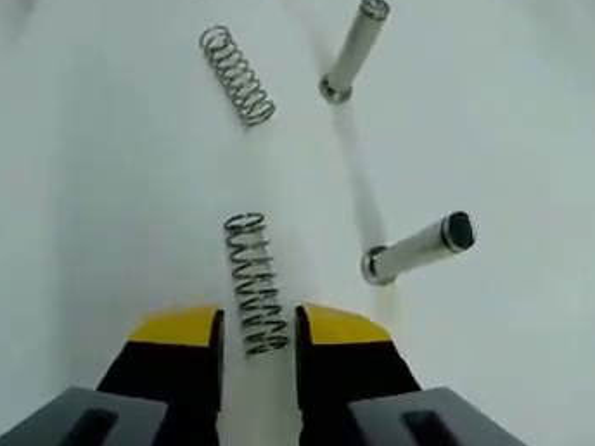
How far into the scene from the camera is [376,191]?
0.521 feet

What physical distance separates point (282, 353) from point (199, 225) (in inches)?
2.29

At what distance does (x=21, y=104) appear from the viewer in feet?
0.428

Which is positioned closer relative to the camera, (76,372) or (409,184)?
(76,372)

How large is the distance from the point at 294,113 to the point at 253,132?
2.2 cm

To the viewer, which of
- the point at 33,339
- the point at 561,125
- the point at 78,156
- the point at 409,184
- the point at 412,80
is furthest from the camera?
the point at 561,125

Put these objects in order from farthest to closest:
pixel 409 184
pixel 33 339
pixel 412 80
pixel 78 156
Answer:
pixel 412 80
pixel 409 184
pixel 78 156
pixel 33 339

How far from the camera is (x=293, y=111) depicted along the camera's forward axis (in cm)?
16.2

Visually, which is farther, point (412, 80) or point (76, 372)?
point (412, 80)

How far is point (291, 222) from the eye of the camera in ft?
0.479

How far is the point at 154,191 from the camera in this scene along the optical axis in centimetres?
13.6

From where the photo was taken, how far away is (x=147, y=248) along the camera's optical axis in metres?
0.130

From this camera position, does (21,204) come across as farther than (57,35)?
No

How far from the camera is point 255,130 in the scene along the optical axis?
15.4 centimetres

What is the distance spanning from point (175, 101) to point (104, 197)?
54 mm

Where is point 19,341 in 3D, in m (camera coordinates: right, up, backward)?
(-0.102, -0.052, -0.106)

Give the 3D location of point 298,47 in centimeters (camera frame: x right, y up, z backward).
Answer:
(0.2, 9.0, -17.4)

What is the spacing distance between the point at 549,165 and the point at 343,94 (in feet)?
0.485

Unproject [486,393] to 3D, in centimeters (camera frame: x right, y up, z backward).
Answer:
(9.0, -8.4, -14.3)

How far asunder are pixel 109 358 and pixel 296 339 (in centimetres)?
6.8

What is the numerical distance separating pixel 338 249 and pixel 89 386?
0.110 metres

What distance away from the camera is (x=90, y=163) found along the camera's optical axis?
133mm

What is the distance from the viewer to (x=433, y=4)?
0.218 m
